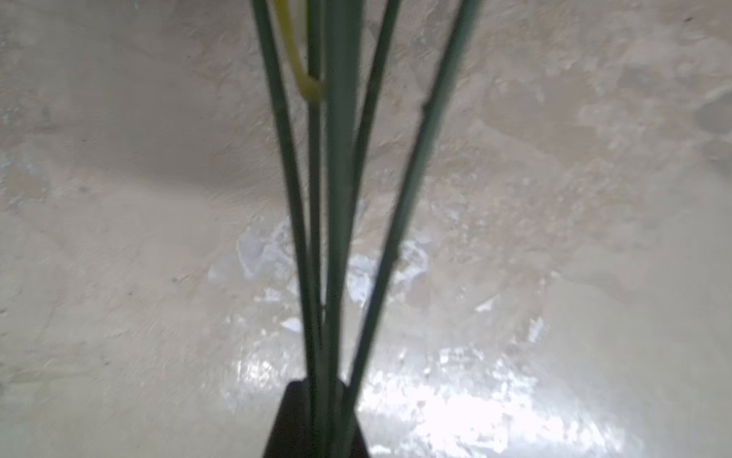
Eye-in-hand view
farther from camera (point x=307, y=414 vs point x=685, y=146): point x=685, y=146
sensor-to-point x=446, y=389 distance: 0.163m
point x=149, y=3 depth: 0.124m
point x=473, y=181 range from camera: 0.144m
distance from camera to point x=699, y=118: 0.143m
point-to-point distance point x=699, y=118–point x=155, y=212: 0.185m
